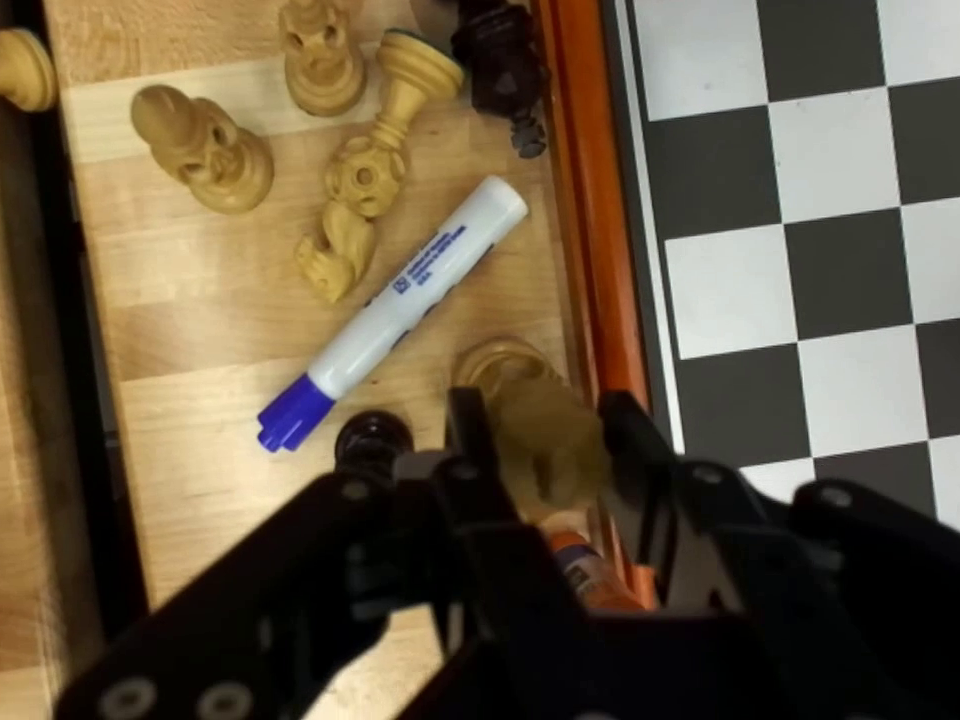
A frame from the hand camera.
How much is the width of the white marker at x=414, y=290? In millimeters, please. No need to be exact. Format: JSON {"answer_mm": 16}
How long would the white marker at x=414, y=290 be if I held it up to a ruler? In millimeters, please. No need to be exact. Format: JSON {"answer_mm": 120}
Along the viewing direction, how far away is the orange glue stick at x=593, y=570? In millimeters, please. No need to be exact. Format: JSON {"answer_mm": 238}
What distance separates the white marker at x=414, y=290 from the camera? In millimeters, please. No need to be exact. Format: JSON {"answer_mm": 241}
